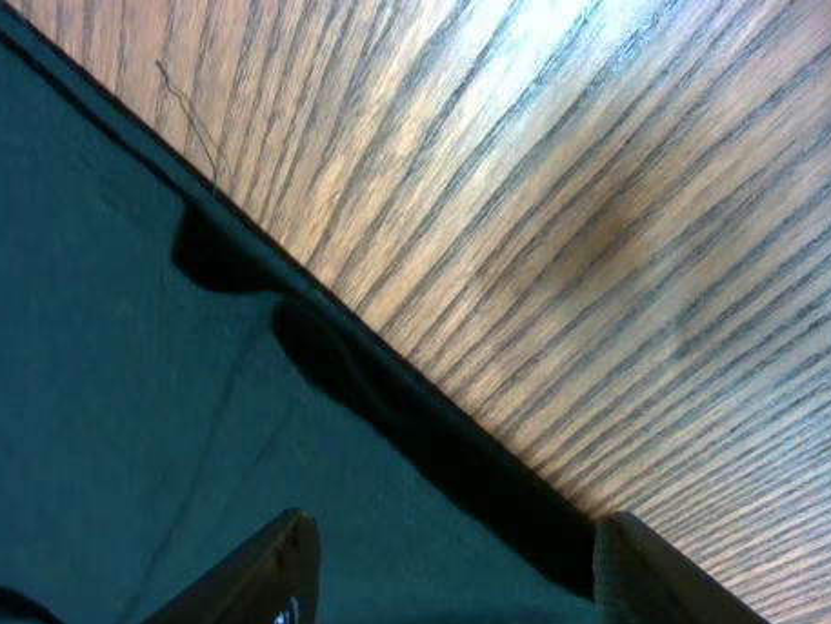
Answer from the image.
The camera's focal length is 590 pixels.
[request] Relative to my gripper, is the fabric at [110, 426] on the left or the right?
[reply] left
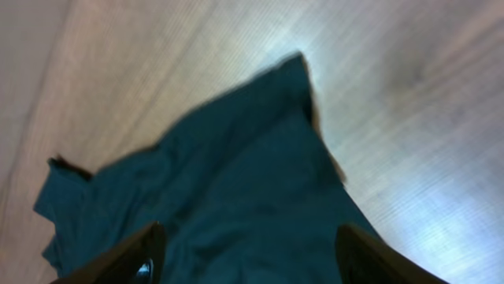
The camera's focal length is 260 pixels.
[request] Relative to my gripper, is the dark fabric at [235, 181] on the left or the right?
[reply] left
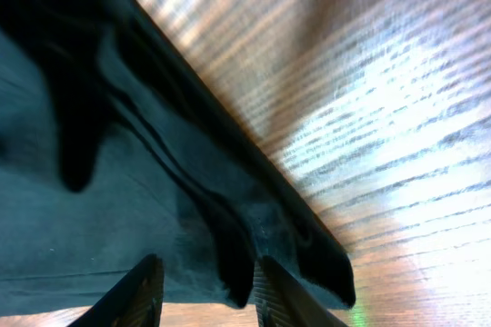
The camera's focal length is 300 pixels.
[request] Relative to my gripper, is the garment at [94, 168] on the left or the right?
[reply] left
